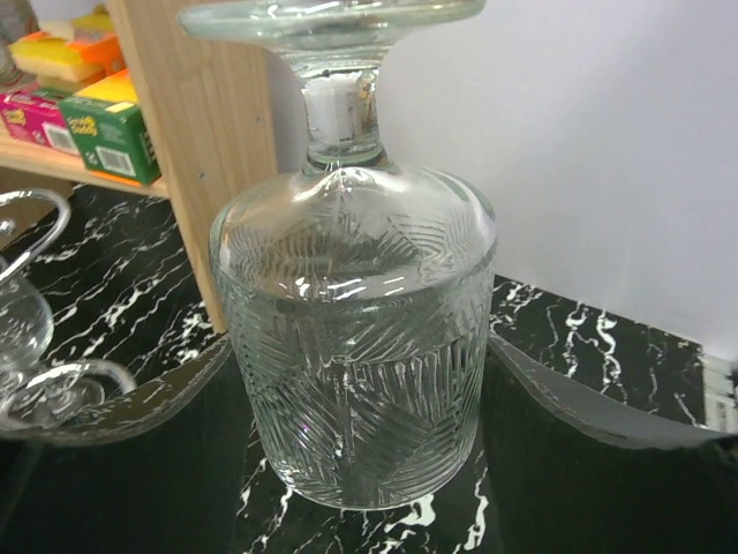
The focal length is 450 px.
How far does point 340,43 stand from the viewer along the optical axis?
0.244 feet

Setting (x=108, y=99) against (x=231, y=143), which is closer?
(x=108, y=99)

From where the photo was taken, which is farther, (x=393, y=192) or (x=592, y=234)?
(x=592, y=234)

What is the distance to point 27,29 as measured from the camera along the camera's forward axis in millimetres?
490

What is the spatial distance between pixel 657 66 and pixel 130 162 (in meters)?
0.494

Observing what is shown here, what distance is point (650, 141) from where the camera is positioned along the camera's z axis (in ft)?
1.528

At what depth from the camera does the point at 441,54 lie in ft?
1.635

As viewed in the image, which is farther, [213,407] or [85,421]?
[213,407]

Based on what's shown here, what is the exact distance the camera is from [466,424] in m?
0.119

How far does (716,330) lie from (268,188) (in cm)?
66.5

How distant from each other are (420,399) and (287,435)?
33 millimetres

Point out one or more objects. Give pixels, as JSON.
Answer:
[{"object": "wine glass", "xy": [358, 335]}]

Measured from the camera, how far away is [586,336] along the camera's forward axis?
59.0cm

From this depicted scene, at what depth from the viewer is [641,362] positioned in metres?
0.564

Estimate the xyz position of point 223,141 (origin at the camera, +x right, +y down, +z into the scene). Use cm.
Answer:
(-15.6, -14.6, 46.7)

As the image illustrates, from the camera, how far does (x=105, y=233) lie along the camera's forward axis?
694mm

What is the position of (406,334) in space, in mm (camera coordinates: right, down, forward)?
(6, 10, 87)

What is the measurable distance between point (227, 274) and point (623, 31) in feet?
1.572
